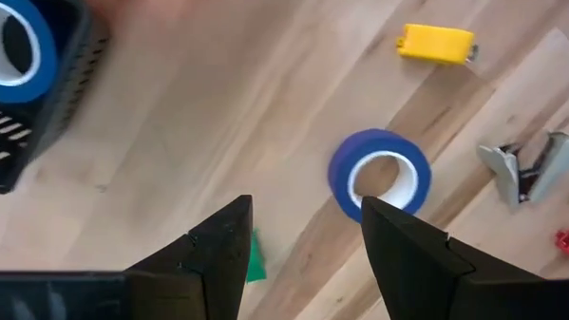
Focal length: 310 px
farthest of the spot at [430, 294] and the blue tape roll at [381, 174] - the blue tape roll at [381, 174]
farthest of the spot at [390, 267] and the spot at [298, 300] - the spot at [298, 300]
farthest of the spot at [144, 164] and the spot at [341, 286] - the spot at [341, 286]
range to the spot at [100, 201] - 218 millimeters
